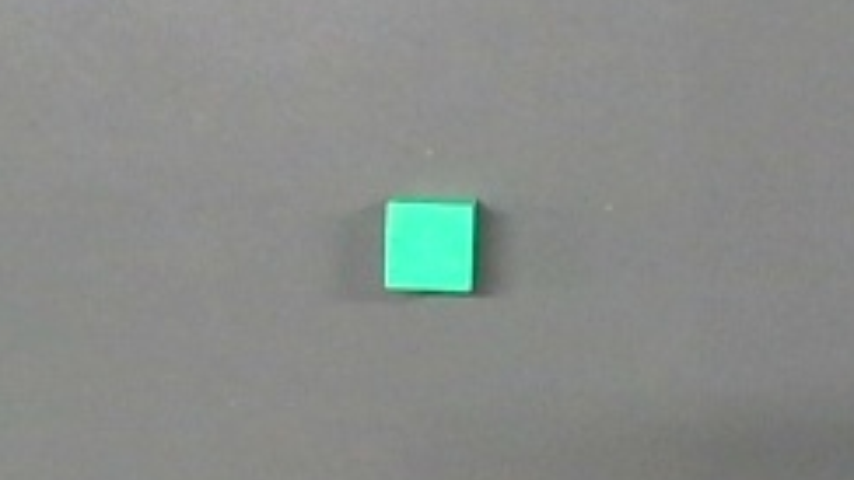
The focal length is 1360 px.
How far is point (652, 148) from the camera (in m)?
0.573
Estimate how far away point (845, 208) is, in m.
0.576
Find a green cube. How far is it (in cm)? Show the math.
Location: (425, 232)
Edge pixels: (432, 197), (432, 292)
Apparent span = 292 − 197 = 95 px
Actual span ≈ 3.9 cm
Distance from the camera = focal length × actual span / apparent span = 1360 × 3.9 / 95 = 55.8 cm
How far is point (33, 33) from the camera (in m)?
0.568
